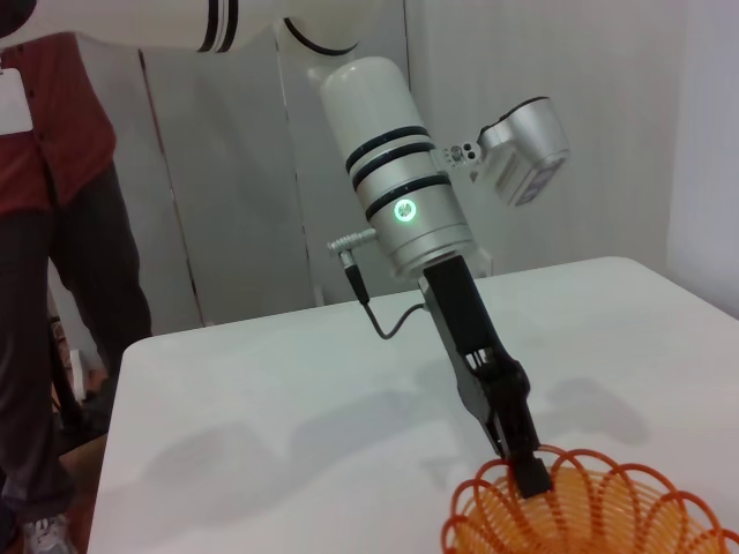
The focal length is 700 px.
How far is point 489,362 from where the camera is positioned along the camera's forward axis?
1.287 ft

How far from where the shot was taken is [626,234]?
0.917m

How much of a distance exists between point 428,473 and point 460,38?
1112mm

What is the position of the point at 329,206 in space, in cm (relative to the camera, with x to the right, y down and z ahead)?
(-13.4, -20.5, 196.2)

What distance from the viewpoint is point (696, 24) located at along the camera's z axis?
2.338 feet

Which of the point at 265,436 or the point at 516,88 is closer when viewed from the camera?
the point at 265,436

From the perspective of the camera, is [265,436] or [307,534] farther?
[265,436]

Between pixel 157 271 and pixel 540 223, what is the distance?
3.899 feet

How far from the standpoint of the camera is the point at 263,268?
2.011 metres

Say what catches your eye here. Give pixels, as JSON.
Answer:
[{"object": "red shirt", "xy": [79, 139]}]

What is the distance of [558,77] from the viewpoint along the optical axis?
1.028m

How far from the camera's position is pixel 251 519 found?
1.580 ft

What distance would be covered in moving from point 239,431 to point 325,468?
3.59 inches

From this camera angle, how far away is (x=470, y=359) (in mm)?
395

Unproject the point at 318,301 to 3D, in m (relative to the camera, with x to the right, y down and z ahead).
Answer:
(-0.177, 0.068, 2.086)

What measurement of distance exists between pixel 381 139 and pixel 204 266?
5.425 feet

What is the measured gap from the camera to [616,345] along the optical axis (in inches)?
26.41

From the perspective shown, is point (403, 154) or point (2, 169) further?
point (2, 169)
